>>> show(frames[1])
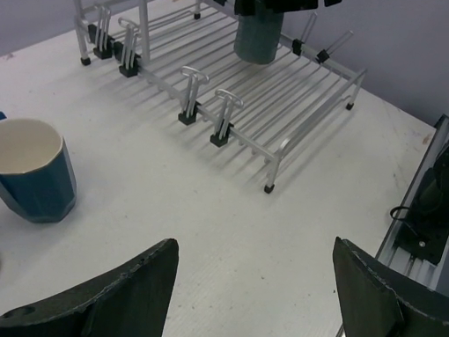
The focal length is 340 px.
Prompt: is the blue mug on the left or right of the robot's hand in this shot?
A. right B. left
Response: B.

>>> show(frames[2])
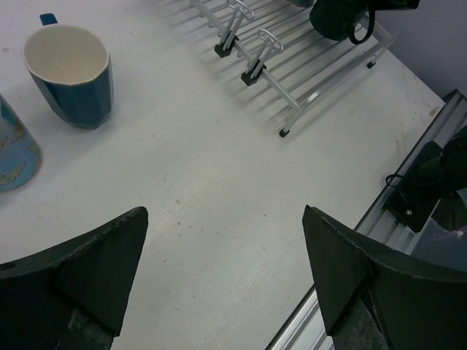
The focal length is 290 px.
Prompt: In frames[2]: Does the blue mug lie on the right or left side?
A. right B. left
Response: B.

